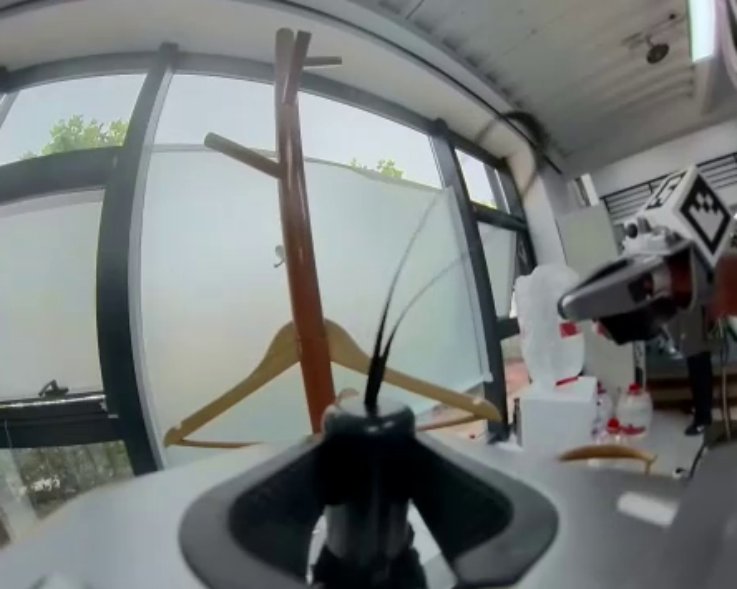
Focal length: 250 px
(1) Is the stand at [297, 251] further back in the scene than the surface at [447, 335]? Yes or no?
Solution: No
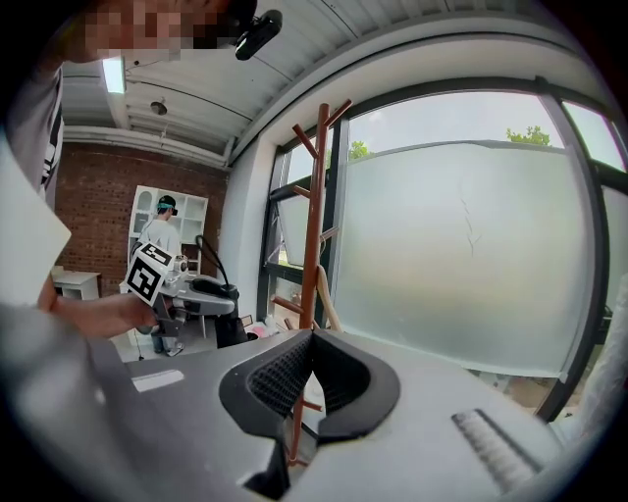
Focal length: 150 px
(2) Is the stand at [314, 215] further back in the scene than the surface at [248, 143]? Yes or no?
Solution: No
